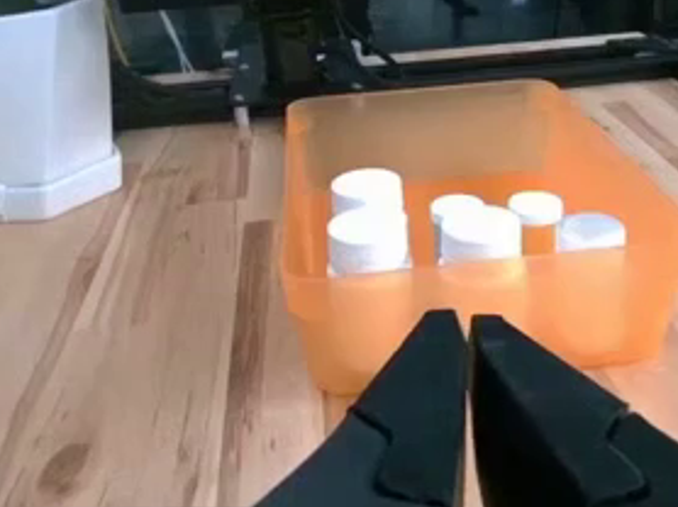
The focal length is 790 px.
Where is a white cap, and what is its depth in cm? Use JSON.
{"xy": [588, 230], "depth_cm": 36.8}
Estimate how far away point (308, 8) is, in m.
0.702
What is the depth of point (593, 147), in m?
0.463
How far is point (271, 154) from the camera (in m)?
0.647
